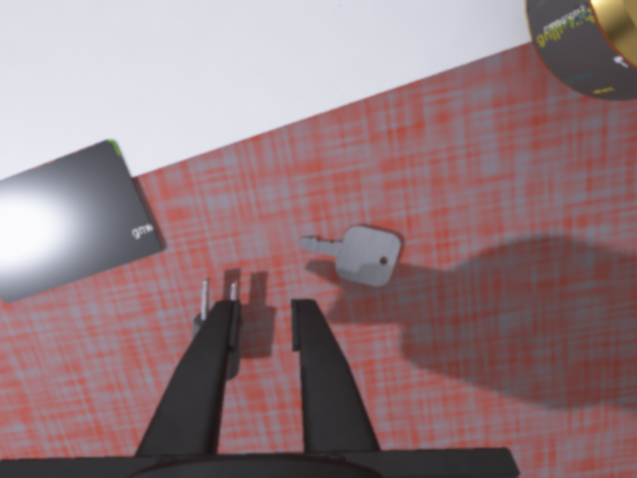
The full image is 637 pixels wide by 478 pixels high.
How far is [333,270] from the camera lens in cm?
15.4

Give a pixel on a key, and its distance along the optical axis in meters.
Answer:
(360, 254), 0.150 meters

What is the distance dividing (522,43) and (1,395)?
0.297 m

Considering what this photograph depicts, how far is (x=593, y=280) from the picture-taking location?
16.2cm

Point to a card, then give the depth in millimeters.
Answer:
(56, 222), 138 millimeters

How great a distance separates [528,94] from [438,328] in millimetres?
109

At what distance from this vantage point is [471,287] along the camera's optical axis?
0.160 metres

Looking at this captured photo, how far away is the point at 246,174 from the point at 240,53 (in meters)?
0.048

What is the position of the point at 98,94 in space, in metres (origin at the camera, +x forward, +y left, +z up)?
(0.129, 0.093, 0.061)

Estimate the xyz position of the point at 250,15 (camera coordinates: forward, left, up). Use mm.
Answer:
(126, 27, 89)

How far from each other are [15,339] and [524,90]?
0.866 ft

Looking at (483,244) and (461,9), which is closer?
(461,9)

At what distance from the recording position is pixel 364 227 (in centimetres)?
14.7

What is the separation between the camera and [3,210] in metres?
0.136

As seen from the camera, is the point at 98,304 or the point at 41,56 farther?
the point at 98,304

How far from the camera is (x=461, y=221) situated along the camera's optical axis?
0.152 metres

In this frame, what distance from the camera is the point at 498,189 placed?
0.492 feet

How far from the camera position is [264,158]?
140mm
